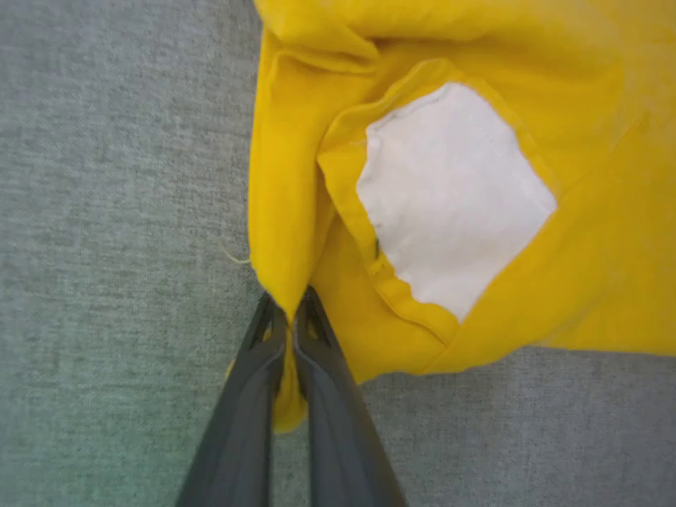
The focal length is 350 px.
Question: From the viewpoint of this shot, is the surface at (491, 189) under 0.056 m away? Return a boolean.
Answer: False

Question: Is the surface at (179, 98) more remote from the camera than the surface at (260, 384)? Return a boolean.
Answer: True

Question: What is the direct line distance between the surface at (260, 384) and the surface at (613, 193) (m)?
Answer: 0.136 m.

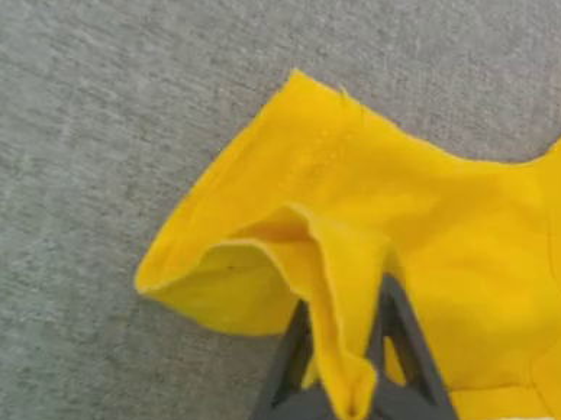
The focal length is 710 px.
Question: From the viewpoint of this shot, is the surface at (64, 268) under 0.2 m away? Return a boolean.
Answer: True

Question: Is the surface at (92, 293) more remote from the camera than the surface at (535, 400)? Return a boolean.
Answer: False

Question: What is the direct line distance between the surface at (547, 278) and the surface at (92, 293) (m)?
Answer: 0.110 m.

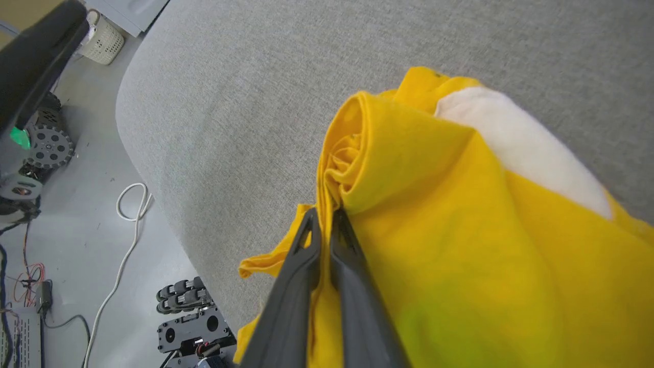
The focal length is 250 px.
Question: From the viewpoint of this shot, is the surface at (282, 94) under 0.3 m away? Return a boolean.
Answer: True

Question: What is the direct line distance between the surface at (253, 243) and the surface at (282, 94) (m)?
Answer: 0.102 m.

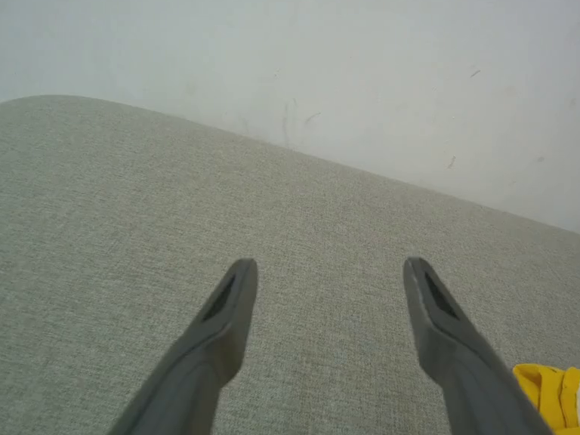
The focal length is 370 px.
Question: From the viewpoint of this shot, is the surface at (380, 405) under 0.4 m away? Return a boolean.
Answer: True

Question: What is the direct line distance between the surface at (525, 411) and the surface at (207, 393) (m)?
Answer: 0.057 m.

